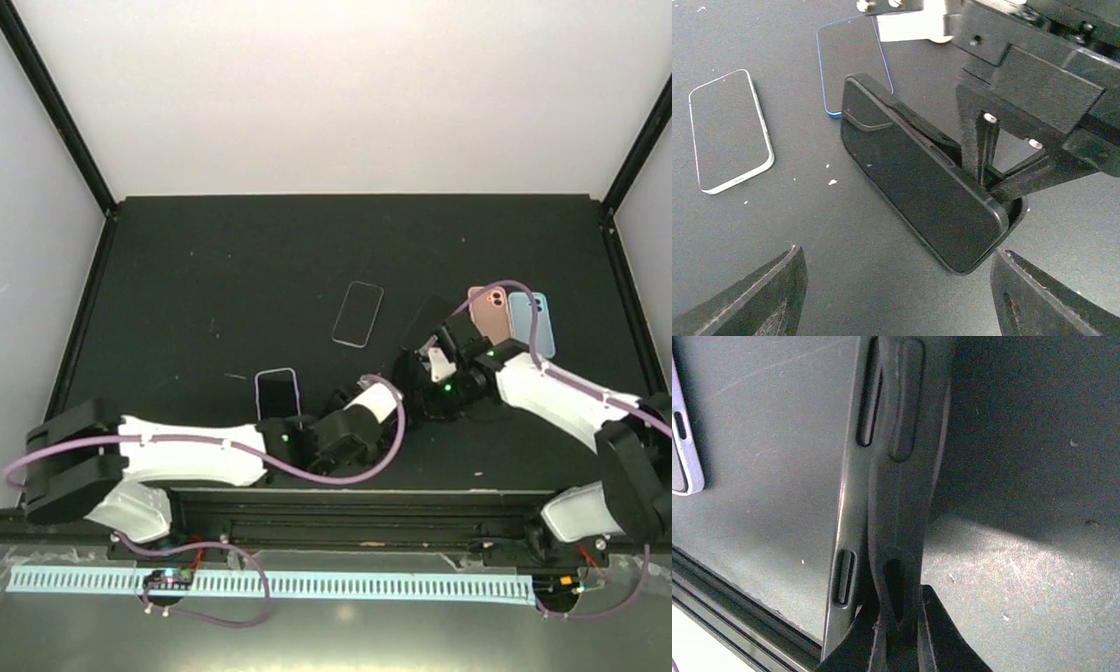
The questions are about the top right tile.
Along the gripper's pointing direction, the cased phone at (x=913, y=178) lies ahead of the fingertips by 8.7 cm.
